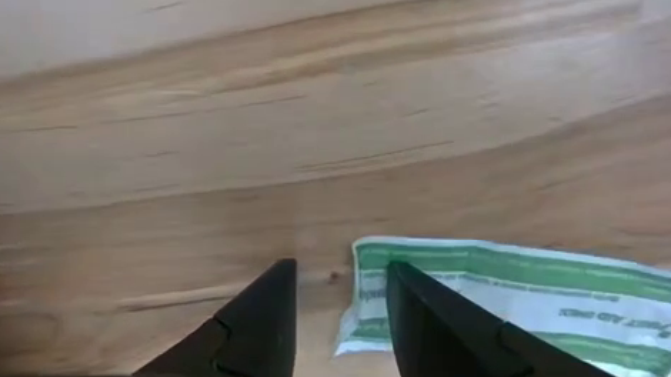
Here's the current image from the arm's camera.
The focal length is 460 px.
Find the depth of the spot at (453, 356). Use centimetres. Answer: 7.1 centimetres
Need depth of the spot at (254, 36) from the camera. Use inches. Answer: 3.2 inches
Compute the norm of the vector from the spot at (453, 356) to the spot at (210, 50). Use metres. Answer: 0.065 metres
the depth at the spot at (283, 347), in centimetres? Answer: 8.6 centimetres
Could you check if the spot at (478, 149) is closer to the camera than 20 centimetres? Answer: yes
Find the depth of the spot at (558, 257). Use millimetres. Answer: 109 millimetres
